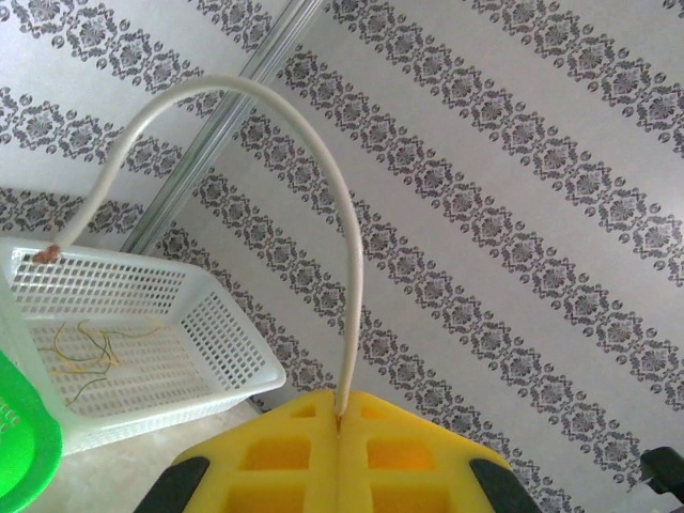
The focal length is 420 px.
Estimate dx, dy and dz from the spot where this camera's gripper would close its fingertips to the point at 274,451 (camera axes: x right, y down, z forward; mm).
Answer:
(-11, -1, -21)

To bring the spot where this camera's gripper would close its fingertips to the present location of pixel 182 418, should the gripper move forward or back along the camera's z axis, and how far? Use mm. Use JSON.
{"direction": "forward", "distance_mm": 446}

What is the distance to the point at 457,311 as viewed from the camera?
675 mm

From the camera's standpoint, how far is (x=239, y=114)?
751 mm

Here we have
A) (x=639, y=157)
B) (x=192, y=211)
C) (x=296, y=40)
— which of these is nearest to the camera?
(x=639, y=157)

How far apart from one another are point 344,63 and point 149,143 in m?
0.349

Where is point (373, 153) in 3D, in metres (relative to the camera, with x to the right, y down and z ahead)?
(0.064, -0.177, 0.699)

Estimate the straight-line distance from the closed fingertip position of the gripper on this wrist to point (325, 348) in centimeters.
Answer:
65.9

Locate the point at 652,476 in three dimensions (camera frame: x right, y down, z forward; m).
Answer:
(0.229, 0.156, 0.300)

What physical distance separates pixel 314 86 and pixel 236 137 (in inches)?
6.70

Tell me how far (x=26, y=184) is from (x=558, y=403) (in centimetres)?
82.9

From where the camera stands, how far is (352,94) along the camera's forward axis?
0.703 m

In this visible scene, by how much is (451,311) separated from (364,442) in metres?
0.637

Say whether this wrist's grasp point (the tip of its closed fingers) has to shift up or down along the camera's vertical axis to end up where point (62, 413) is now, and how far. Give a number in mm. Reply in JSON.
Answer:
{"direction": "down", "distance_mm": 96}

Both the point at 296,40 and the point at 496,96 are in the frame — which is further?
the point at 296,40

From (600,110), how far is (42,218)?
835mm

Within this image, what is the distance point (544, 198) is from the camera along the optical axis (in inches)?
24.76

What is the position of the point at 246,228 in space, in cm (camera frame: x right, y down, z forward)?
(-16.3, -5.9, 77.4)

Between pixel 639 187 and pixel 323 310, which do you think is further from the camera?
pixel 323 310

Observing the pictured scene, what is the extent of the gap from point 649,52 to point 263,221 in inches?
25.02

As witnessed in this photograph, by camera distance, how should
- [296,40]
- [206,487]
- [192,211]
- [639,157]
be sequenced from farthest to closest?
[192,211], [296,40], [639,157], [206,487]

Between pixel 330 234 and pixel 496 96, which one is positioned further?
pixel 330 234

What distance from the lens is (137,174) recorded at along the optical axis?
2.330 ft

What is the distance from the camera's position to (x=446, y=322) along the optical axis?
681mm

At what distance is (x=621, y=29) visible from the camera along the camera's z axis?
58.7 centimetres

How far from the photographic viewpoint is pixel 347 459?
0.064m

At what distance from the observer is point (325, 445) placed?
68 mm
